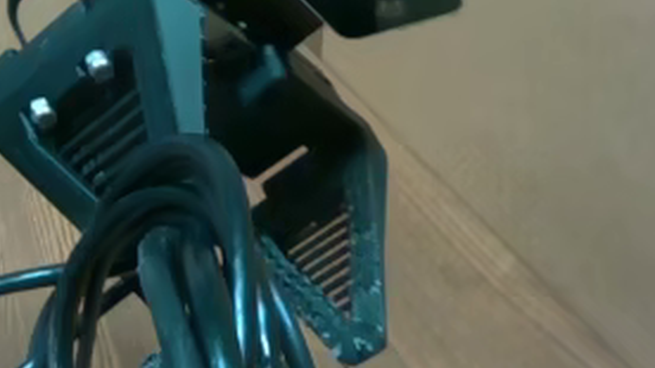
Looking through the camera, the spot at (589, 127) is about 64.6 centimetres away.
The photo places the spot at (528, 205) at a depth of 73.2 centimetres.
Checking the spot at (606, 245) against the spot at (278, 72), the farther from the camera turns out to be the spot at (606, 245).
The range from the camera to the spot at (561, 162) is 68.4 centimetres.
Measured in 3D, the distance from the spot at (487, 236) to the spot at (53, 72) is 63.1 centimetres.
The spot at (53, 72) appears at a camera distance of 19.3 centimetres.
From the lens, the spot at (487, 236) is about 77.8 centimetres away.
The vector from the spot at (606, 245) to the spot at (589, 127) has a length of 9.7 centimetres.
